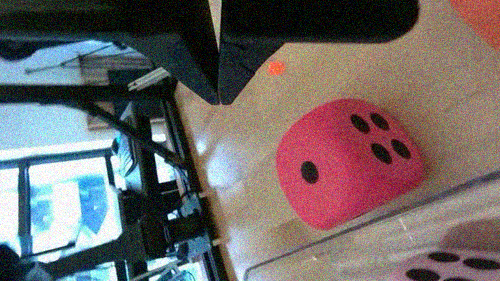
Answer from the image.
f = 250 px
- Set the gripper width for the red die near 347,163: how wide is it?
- Around 4.5 inches
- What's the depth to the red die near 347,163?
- Around 6.8 inches
